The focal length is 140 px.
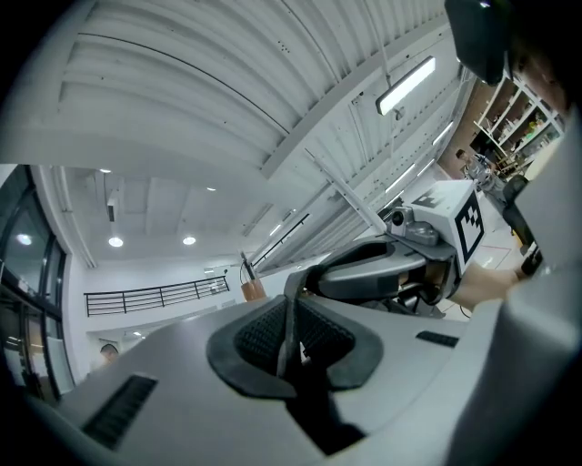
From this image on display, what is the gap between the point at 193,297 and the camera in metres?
4.71

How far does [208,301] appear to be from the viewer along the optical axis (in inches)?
199.67

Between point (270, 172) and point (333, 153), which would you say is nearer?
point (270, 172)

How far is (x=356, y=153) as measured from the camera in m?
2.10

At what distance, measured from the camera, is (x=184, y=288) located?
4575mm

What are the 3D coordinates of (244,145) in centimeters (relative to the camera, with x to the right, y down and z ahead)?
(-41.7, -80.5, 114.0)

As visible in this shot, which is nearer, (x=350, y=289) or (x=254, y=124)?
(x=350, y=289)

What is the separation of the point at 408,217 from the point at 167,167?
117.0 centimetres

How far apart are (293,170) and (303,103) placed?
857 millimetres

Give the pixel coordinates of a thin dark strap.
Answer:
(293, 299)

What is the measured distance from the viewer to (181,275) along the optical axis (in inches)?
187.14

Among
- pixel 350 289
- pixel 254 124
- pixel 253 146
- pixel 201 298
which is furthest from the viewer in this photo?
pixel 201 298

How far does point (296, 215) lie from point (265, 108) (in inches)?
43.10

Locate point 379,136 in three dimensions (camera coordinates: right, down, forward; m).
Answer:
(1.641, -1.710, 1.926)

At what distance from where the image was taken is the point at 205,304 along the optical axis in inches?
193.01

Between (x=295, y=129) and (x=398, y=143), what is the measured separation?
258.8 cm

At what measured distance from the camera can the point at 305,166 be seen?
1812mm

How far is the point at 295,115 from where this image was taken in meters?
1.10
